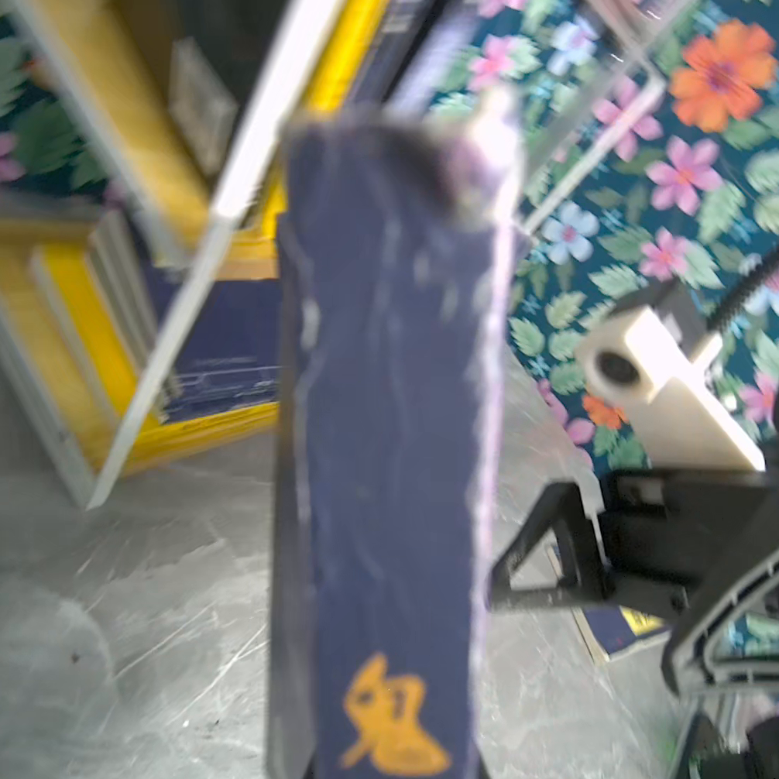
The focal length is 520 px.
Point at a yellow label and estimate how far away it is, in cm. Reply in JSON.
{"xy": [381, 701], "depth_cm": 4.9}
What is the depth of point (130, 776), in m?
0.277
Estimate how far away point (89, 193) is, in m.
0.492
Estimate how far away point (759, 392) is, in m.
0.739
